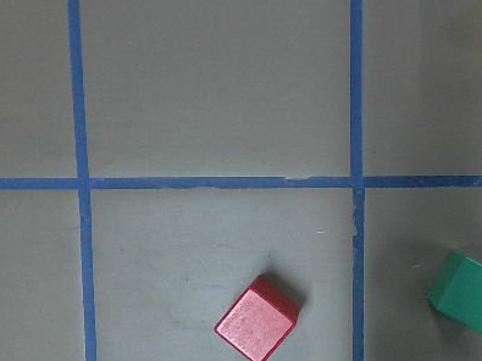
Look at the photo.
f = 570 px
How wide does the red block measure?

I'd say 1.9 inches.

